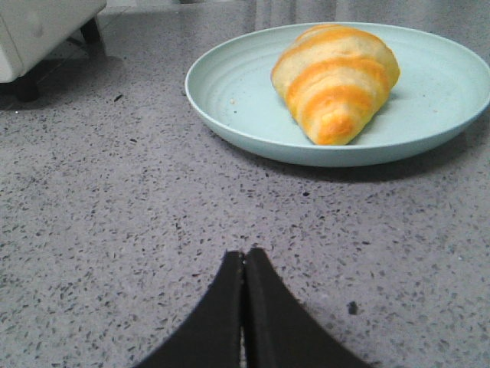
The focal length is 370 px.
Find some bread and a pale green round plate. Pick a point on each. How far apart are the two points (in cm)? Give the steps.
Bread: pixel (338, 73), depth ≈ 22.7 cm
Pale green round plate: pixel (441, 92), depth ≈ 26.8 cm
Gap across the image ≈ 8.3 cm
Depth gap = 26.8 − 22.7 = 4.1 cm
Straight-line distance = √(gap across the image² + depth gap²) = √(8.3² + 4.1²) = 9.3 cm
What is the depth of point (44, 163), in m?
0.25
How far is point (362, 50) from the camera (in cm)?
23.6
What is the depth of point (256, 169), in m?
0.22
